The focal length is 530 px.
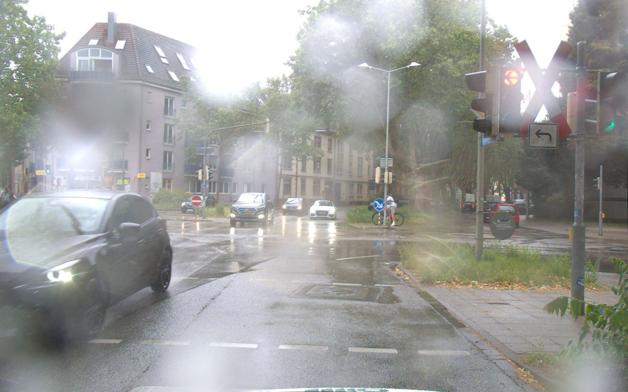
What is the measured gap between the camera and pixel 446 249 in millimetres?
11000

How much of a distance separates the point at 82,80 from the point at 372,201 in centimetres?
3694

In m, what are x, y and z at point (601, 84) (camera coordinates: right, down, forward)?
(3.66, -1.34, 6.84)

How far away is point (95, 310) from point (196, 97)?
52.0 metres

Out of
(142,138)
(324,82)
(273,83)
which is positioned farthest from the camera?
(273,83)

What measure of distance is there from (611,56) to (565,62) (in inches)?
21.0

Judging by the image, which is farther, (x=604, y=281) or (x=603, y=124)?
(x=604, y=281)

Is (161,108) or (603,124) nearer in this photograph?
(603,124)

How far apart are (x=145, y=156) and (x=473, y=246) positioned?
153 feet

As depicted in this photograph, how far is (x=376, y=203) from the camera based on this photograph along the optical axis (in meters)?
27.7

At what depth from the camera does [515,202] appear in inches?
280

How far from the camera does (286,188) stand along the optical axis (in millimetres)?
75847

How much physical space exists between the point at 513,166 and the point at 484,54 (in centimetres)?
151

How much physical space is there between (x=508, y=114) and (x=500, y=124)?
0.16 metres

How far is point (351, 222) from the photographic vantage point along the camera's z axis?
106ft

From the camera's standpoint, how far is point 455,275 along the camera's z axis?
9.49 m

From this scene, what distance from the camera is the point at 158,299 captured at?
24.1 feet

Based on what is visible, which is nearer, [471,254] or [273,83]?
[471,254]

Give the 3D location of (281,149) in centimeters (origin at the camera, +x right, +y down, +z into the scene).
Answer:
(-533, -574, 7385)

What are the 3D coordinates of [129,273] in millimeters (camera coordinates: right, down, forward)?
(-2161, 882, 6025)

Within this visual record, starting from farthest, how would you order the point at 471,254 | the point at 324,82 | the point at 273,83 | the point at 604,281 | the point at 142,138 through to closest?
the point at 273,83
the point at 142,138
the point at 324,82
the point at 471,254
the point at 604,281

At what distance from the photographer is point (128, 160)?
52.7 m

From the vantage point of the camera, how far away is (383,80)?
122ft
